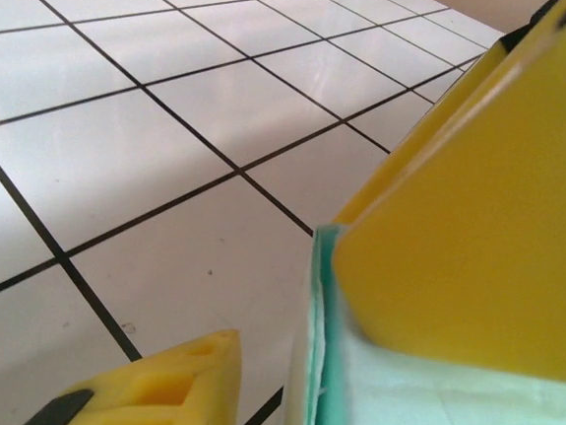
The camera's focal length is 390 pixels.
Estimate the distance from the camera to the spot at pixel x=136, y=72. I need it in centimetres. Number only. 26.7
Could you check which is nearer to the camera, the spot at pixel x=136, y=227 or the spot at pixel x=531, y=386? spot at pixel x=531, y=386
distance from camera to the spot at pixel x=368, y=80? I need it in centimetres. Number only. 33.5
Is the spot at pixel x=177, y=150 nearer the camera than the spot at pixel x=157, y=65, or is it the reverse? spot at pixel x=177, y=150
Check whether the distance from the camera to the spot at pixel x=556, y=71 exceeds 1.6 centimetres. Yes
